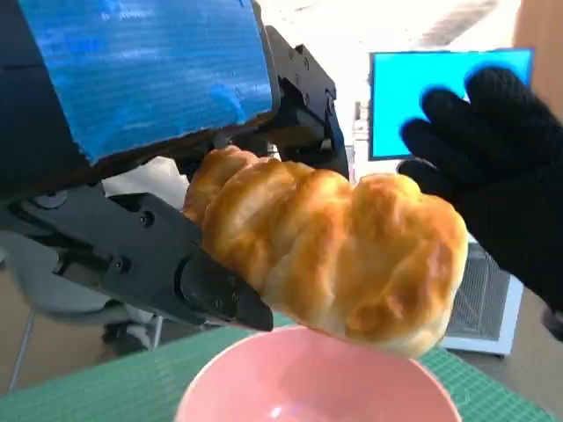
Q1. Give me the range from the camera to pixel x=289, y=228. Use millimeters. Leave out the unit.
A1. 109

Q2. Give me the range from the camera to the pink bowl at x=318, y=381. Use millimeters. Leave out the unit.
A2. 317

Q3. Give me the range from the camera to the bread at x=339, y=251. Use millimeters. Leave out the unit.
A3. 107

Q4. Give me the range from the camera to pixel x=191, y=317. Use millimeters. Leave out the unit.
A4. 91

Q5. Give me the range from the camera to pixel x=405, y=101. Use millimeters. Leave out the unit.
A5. 1006

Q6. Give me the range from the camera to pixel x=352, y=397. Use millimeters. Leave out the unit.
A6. 301

